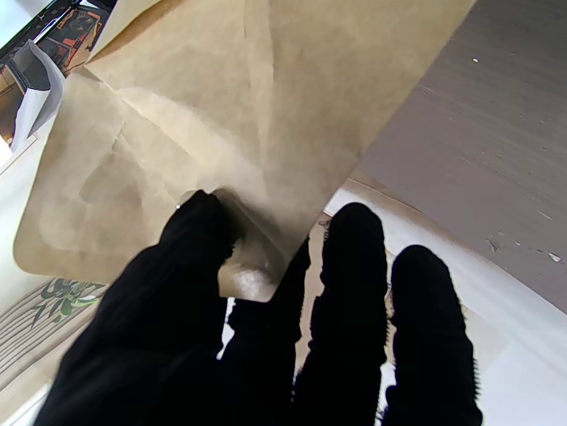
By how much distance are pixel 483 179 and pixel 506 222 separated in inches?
2.26

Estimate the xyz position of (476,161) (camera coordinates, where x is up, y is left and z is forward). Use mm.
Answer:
(45, -169, 317)

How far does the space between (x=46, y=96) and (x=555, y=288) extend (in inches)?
108.86

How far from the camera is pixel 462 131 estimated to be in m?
0.301

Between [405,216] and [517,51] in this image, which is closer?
[517,51]

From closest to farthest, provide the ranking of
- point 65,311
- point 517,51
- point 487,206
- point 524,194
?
point 517,51 < point 524,194 < point 487,206 < point 65,311

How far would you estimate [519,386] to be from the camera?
0.388 metres

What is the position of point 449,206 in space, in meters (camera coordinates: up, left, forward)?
(0.007, -0.191, 0.414)

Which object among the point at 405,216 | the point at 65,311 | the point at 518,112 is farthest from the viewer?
the point at 65,311

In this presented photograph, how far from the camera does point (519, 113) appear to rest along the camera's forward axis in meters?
0.244

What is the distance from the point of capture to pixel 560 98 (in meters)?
0.215

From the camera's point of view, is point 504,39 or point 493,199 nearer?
point 504,39

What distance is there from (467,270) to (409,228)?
9.2 centimetres

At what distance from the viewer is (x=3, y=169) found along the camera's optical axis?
0.994m

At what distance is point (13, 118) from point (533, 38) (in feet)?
9.860

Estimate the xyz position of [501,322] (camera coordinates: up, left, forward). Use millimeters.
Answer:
(-129, -253, 421)

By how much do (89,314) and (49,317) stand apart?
0.355 feet

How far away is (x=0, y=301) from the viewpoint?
71.5 cm

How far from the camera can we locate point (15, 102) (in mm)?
2254

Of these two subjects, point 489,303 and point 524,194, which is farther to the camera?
point 489,303

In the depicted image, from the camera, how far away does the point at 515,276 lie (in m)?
0.418

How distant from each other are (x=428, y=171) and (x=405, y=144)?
1.58 inches

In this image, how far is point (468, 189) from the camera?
0.361m
